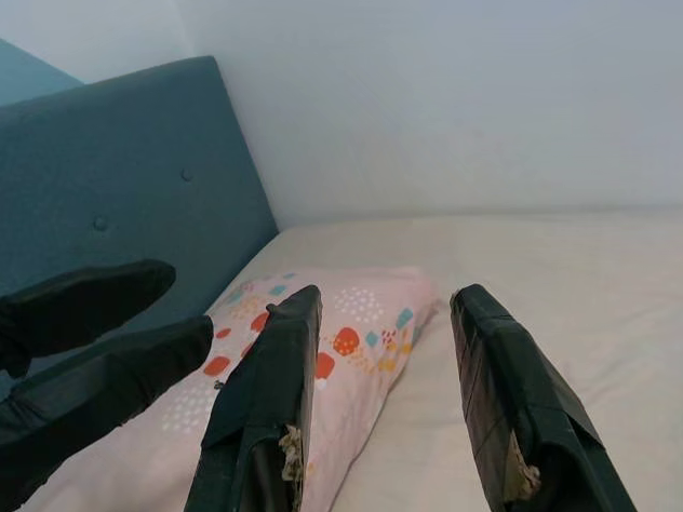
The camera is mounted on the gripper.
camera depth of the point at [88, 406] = 12.6 cm
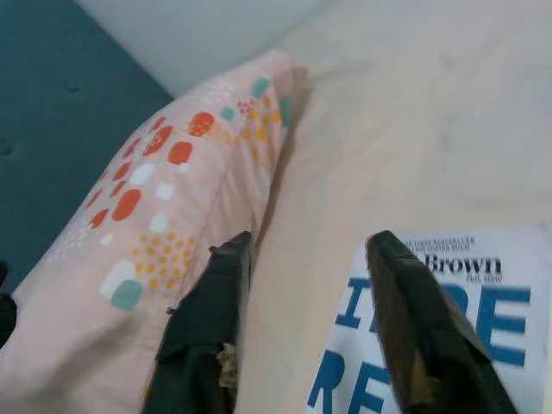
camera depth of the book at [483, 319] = 19.3 cm
